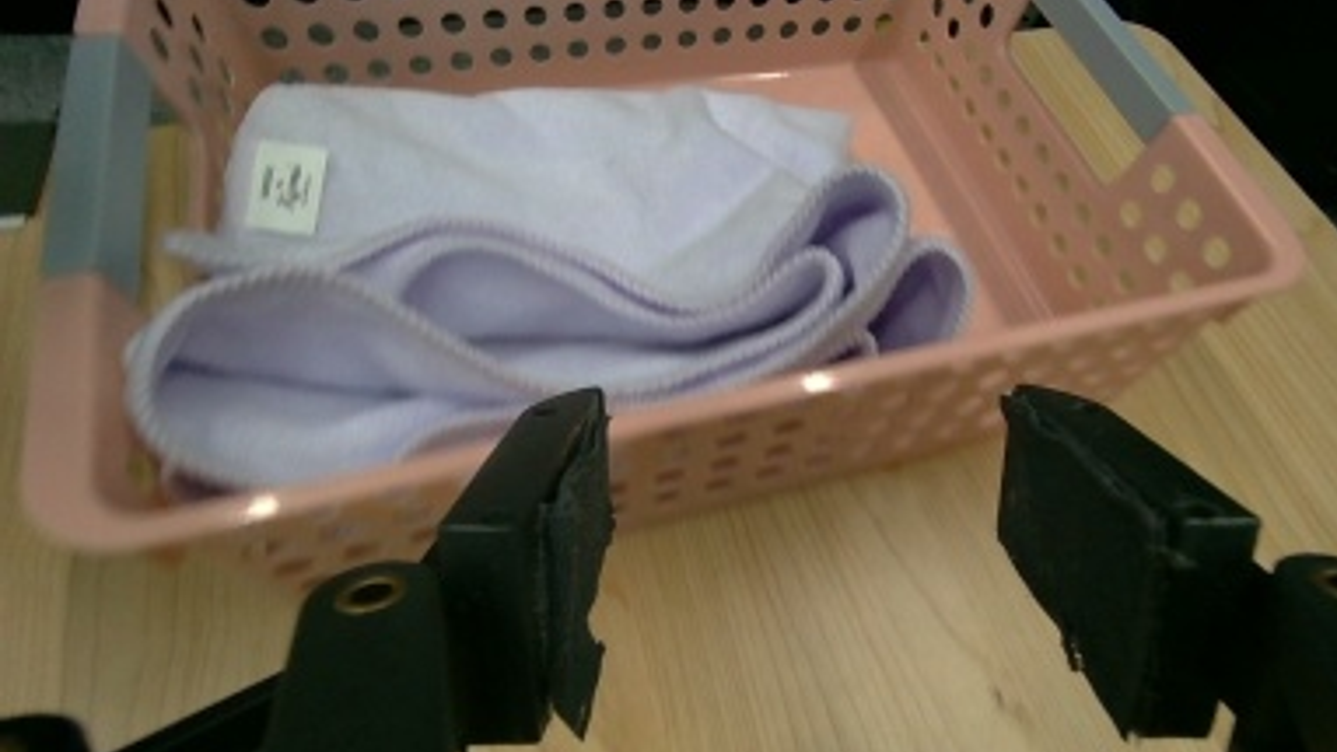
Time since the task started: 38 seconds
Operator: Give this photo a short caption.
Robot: Gripper in front of a basket with a folded cloth
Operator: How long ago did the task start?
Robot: The task started 38 seconds ago.
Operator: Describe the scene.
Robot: A pink plastic basket with grey handles sits on a light wooden surface, holding a folded pale lavender cloth with a small label. The two black jaws of a gripper are open in the foreground.
Operator: How far should the jaws open to grab the small white label at (285, 187) (metres)? Answer in a sentence.
Robot: In reality, the small white label at (285, 187) is 0.020 m wide.
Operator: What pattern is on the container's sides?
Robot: Rows of round holes
Operator: Compute the depth of the small white label at (285, 187) in camera coordinates. Measure in metres. Answer in a sentence.
Robot: The small white label at (285, 187) lies at roughly 0.224 m from the camera.
